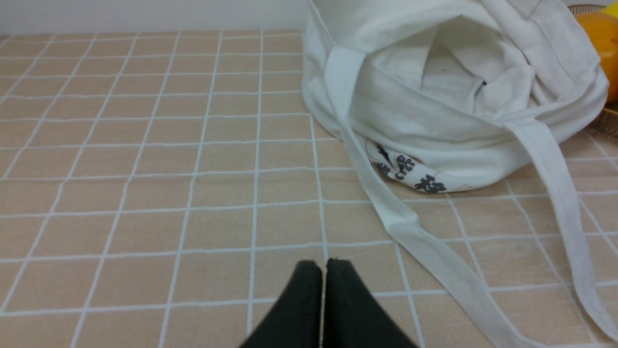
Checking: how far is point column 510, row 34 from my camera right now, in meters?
Roughly 0.382 m.

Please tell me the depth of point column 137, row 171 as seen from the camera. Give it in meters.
Roughly 0.354 m from the viewpoint.

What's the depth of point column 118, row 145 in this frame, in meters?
Estimated at 0.379 m.

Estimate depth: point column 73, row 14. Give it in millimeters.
It's roughly 522 mm from the lens.

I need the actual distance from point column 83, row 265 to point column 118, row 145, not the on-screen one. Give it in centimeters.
Roughly 12.3 cm in a straight line.

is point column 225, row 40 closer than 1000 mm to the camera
yes

